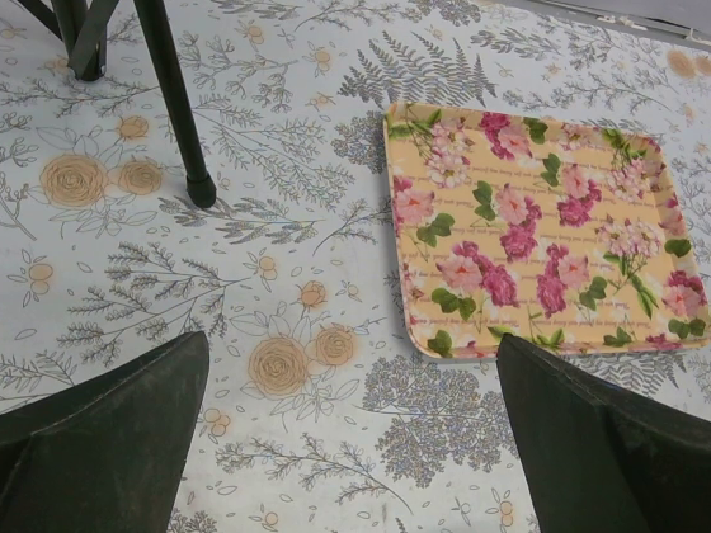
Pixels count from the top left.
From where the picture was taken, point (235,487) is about 0.295 m away.
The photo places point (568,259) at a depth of 0.424 m.
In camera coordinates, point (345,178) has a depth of 0.391 m.
